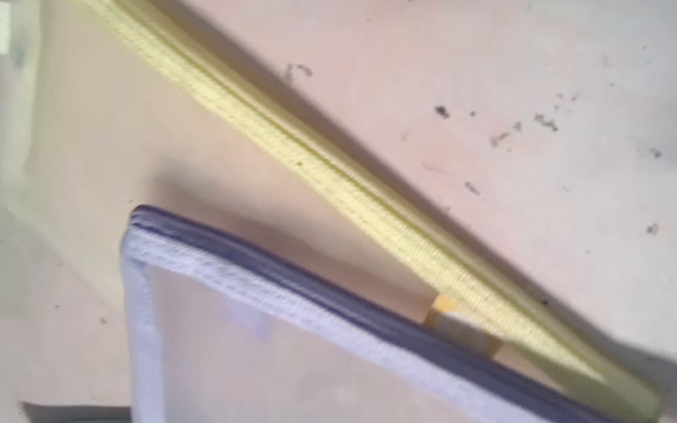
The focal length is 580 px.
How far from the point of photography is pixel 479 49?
0.131 m

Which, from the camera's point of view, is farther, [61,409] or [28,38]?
[61,409]

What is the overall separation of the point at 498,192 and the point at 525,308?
3.0 centimetres

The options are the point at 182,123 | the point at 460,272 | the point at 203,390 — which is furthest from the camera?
the point at 203,390

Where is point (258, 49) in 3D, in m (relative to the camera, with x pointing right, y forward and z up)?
(-0.022, 0.167, 0.044)

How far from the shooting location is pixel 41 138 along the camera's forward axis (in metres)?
0.241

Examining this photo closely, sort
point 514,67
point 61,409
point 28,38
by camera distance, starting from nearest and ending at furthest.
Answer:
point 514,67
point 28,38
point 61,409

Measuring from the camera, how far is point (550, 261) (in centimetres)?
14.2

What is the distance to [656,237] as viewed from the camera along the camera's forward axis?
0.125 metres

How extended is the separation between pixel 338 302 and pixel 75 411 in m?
0.202

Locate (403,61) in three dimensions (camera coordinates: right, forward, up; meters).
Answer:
(0.017, 0.143, 0.036)

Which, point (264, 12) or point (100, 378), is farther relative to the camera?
point (100, 378)

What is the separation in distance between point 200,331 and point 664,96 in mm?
181

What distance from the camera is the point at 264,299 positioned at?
184mm

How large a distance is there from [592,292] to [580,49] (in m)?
0.057

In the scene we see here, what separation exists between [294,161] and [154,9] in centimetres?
6.2

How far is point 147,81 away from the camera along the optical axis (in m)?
0.196

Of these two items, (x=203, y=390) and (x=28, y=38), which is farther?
(x=203, y=390)

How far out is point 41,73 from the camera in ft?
0.739

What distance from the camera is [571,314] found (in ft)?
0.475

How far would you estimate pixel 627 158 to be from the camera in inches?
4.79

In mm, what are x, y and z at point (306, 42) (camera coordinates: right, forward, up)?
(-8, 156, 43)

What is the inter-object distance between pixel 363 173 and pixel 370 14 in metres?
0.042
